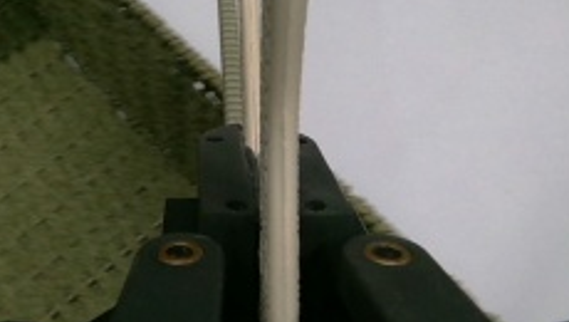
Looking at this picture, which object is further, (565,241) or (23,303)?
(565,241)

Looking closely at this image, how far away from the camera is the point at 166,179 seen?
31.6 centimetres

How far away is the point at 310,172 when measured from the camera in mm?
103

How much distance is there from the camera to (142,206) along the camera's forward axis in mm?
307

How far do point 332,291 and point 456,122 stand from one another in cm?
30.0

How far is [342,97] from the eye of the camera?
356 millimetres

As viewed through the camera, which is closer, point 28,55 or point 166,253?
point 166,253

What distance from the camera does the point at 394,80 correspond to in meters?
0.37

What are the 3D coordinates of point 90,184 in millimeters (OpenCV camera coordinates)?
(-115, 14, 306)

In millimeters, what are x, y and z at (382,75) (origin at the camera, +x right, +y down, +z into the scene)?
(63, -56, 369)

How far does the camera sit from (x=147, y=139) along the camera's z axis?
323 mm

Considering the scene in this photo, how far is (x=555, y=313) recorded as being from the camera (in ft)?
1.05

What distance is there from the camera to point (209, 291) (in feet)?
0.22

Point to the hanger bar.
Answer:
(285, 26)

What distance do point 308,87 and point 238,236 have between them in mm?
278

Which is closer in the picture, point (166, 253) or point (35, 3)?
point (166, 253)

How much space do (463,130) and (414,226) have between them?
78 millimetres

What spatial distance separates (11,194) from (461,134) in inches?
11.03
